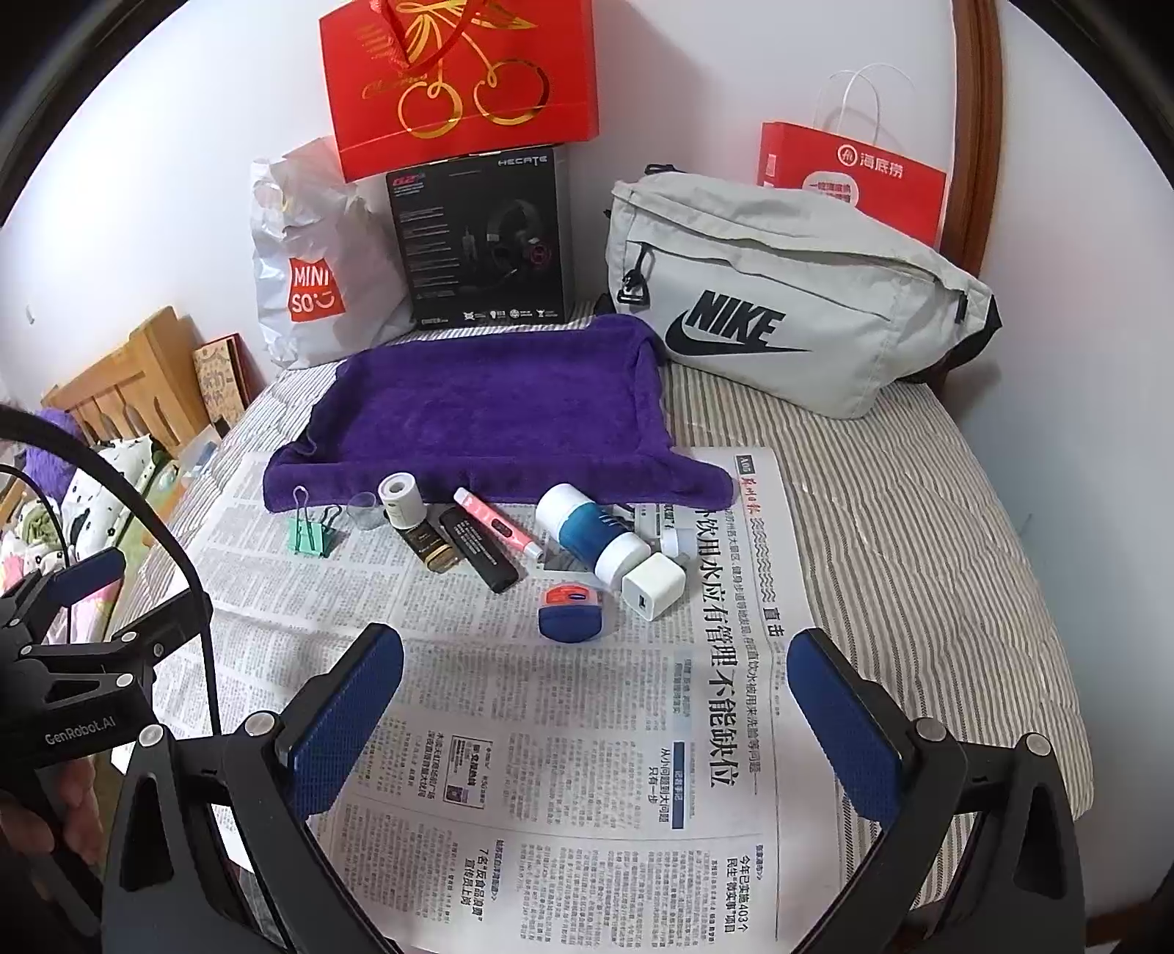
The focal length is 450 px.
Operator: Hey, how wide's the white charger cube at [654, 584]?
Robot: I'd estimate 3.8 centimeters.
Operator: Depth to the white tape roll at [401, 498], please.
Robot: Maybe 29.4 centimeters.
